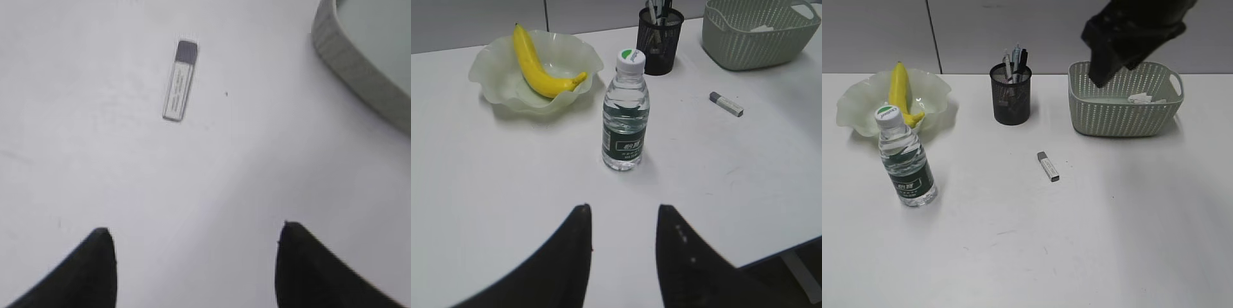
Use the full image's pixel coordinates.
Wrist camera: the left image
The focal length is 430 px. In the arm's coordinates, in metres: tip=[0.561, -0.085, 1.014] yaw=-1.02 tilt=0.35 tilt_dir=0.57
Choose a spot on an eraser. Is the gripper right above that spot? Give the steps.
Eraser: pixel (181, 79)
Where the gripper would land: (193, 178)
Error right in the image ≈ -0.009 m
Error up in the image ≈ 0.078 m
Image right, in the arm's axes = (cos(yaw), sin(yaw)) = (cos(-1.02), sin(-1.02)) = (0.523, -0.852)
Image up, in the arm's axes = (-sin(yaw), cos(yaw)) = (0.852, 0.523)
Move = error right × image right + error up × image up = -0.009 × (0.523, -0.852) + 0.078 × (0.852, 0.523) = (0.062, 0.048) m
Goal = tip + move = (0.561, -0.085) + (0.062, 0.048) = (0.623, -0.037) m
Distance to move = √(0.062² + 0.048²) = 0.078 m
Lined up (within 0.02 m)? 0.078 ≥ 0.02, so no
